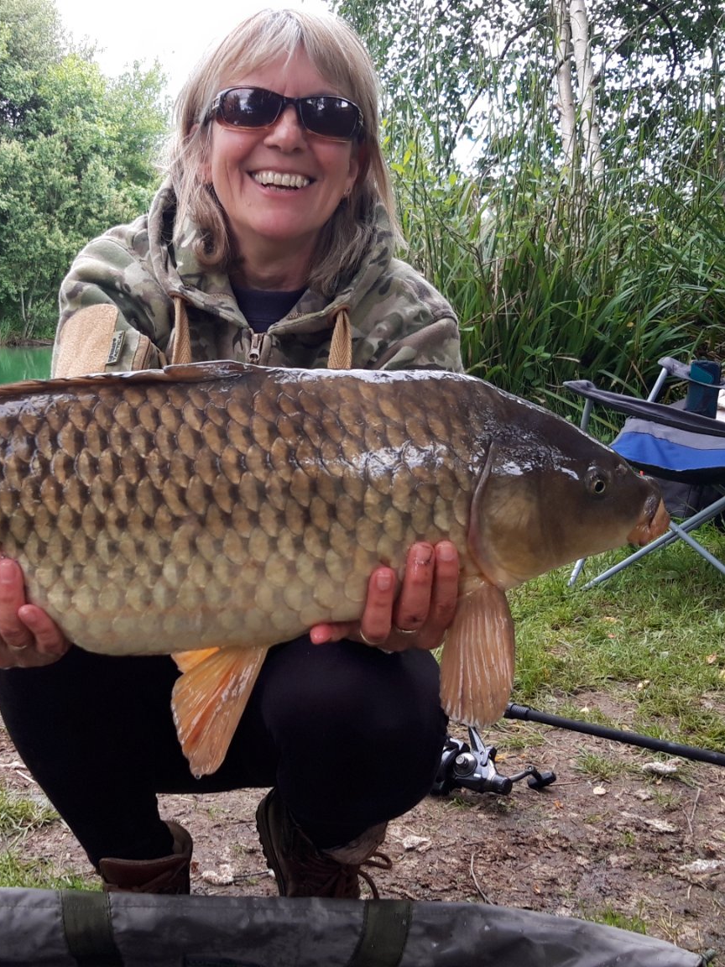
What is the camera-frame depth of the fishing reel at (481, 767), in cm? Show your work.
Edges: (435, 775), (556, 774)
True size across the view ≈ 21.5 cm
Apparent size = √((556 - 435)² + (775 - 774)²) = 121 px
Focal length ≈ 1080 px
Depth = focal length · true size / apparent size = 1080 · 21.5 / 121 = 191.9 cm
